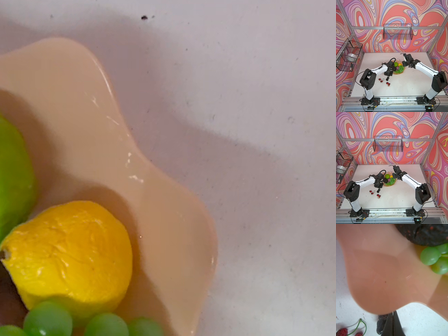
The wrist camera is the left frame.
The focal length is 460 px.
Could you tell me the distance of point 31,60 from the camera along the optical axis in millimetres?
220

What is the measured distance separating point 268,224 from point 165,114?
0.09 metres

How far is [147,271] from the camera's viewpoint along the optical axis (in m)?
0.21

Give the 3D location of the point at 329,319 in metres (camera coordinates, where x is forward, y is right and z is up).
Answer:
(0.250, 0.090, -0.080)

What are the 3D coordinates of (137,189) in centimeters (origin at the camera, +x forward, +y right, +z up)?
(21.9, -1.4, -1.0)

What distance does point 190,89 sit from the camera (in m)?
0.29

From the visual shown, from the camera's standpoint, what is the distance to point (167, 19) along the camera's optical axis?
299mm

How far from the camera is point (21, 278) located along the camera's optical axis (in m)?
0.18

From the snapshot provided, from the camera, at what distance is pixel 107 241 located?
0.650 ft

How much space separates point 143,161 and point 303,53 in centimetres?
14.4

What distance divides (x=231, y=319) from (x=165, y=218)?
0.256 feet

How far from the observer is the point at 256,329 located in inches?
9.72

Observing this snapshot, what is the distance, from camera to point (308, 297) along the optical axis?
25.3cm

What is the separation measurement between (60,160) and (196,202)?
0.268 ft

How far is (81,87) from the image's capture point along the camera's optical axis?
0.22 meters

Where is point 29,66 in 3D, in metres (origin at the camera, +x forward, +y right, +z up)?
(0.222, -0.065, 0.044)
